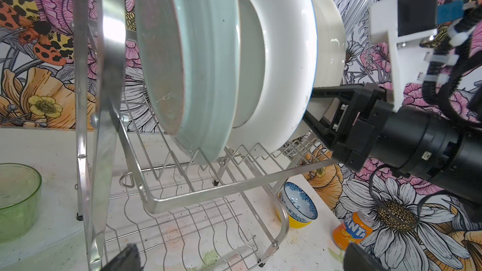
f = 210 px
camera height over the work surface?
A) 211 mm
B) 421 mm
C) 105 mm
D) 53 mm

B)

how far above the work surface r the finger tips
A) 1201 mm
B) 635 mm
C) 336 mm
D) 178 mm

C)

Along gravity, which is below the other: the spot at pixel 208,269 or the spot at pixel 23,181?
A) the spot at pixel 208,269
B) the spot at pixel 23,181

A)

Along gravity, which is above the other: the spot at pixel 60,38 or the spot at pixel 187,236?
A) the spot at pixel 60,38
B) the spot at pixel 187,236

A)

